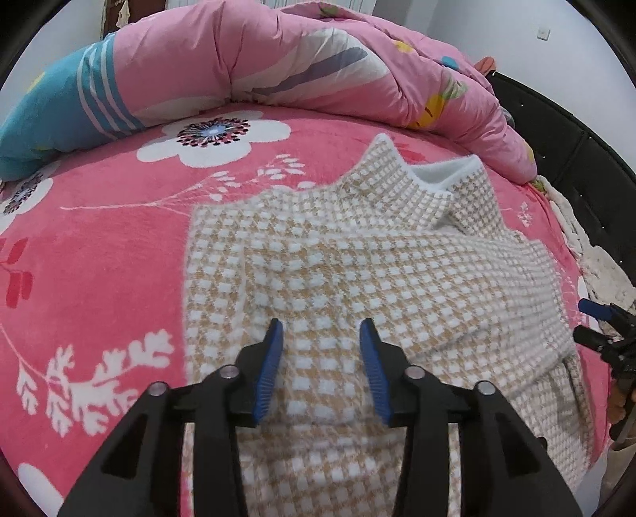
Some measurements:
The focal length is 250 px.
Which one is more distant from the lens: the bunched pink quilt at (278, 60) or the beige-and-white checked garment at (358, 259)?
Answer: The bunched pink quilt.
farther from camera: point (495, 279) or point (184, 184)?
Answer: Point (184, 184).
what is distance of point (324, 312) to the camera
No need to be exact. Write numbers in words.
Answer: Six inches.
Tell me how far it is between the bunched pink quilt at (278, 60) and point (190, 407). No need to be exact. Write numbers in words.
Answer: Twenty inches.
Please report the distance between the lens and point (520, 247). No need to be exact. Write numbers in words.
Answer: Ten inches.
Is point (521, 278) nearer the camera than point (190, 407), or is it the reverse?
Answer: Point (190, 407).
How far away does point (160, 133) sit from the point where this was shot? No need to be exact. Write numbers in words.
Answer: Thirteen inches.
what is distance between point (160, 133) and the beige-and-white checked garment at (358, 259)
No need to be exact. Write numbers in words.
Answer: Seventeen inches.
